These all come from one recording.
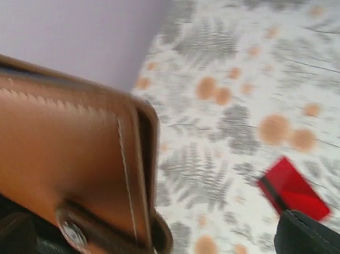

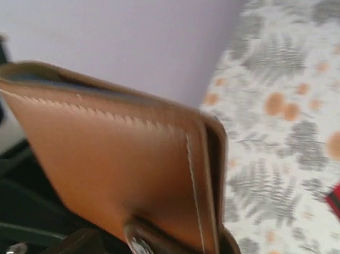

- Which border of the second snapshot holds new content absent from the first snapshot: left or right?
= left
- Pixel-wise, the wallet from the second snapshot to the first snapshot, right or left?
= left
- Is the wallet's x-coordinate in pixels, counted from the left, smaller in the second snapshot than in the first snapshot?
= no
